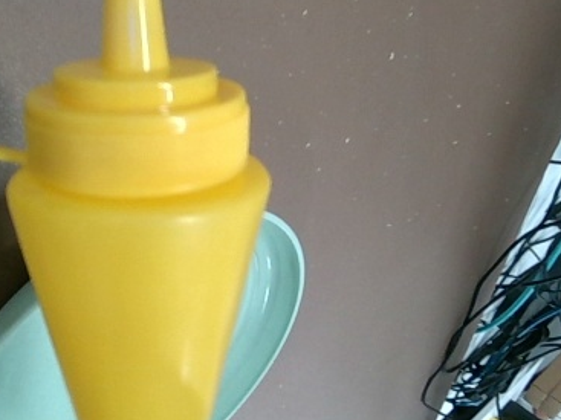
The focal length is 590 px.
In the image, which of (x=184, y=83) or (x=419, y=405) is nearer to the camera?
(x=184, y=83)

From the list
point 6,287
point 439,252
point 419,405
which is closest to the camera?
point 6,287

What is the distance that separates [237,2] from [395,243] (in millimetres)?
282

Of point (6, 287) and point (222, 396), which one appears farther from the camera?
point (222, 396)

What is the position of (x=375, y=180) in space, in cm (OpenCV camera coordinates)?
(5.8, -1.7, 38.6)

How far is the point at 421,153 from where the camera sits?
1.348 feet

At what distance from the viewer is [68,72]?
90 millimetres

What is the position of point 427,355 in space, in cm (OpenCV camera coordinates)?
(18.5, 18.5, 76.5)

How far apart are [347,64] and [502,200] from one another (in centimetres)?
36.3

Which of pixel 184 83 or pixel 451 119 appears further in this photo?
pixel 451 119

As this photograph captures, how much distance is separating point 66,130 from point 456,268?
586mm

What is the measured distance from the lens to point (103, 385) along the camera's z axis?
3.77 inches

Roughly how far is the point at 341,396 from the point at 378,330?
89 mm

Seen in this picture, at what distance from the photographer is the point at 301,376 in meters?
0.49

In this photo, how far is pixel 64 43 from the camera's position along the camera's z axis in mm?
182

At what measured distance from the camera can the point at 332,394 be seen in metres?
0.58

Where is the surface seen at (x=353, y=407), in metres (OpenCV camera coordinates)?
(0.081, 0.220, 0.655)

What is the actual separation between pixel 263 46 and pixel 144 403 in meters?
0.18

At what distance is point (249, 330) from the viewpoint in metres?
0.34

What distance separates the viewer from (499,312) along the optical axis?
2.964ft

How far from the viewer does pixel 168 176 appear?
0.09 meters

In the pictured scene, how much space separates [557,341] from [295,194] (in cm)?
91.3

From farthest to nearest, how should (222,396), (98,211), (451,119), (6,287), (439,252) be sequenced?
(439,252) → (451,119) → (222,396) → (6,287) → (98,211)
